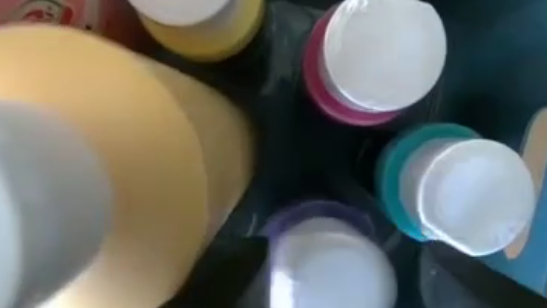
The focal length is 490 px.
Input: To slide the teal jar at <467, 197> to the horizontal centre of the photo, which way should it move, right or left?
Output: left
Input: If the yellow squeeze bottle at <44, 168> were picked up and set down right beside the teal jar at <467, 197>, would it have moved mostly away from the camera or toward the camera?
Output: away from the camera
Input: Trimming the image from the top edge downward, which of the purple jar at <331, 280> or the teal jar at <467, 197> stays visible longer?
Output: the purple jar
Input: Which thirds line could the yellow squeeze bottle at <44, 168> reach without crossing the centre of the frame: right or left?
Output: left
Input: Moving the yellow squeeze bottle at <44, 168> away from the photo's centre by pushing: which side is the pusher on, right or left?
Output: right
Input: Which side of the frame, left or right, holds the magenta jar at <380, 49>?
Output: right
